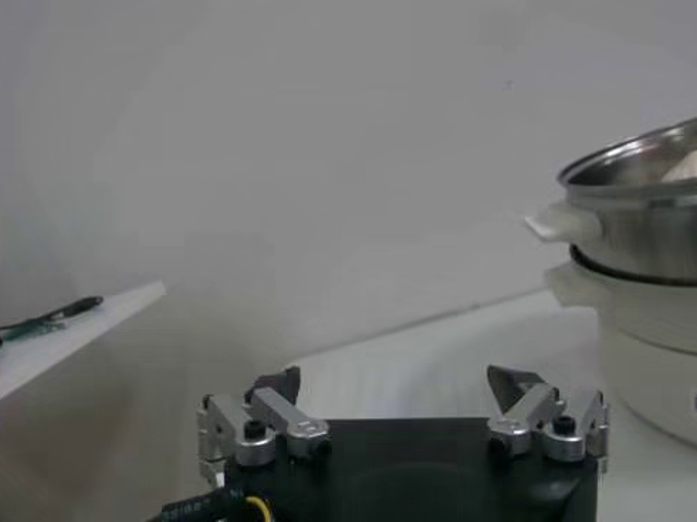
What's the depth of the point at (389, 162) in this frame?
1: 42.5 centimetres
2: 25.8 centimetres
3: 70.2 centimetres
3
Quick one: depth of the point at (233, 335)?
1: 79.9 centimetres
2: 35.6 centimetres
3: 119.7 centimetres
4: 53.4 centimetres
1
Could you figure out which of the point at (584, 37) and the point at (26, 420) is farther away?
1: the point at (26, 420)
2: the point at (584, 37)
1
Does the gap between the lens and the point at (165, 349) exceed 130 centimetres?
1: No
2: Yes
1
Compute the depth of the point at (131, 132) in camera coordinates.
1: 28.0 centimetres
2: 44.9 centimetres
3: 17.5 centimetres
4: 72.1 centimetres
4
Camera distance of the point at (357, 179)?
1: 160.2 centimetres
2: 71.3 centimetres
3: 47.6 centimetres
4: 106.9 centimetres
2
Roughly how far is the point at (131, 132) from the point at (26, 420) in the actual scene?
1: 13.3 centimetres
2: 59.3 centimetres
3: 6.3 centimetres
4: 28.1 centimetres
2
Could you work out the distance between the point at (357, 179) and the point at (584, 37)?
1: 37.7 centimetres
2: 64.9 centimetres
1
